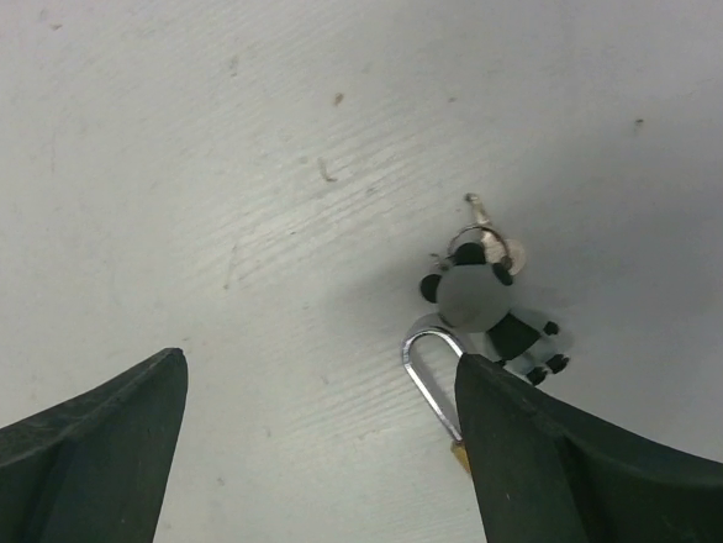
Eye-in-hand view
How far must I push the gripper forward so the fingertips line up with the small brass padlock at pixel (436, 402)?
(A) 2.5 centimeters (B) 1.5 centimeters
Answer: A
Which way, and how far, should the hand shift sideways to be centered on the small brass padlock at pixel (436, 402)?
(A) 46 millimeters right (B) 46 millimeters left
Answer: A
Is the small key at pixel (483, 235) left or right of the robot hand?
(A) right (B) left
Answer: A
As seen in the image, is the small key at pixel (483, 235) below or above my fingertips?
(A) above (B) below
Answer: A
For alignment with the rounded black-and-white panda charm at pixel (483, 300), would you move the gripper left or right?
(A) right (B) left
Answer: A
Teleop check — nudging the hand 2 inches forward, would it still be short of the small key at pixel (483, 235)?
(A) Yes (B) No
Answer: A
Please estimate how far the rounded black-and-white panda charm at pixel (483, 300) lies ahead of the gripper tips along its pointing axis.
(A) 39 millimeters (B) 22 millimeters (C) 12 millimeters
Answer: A
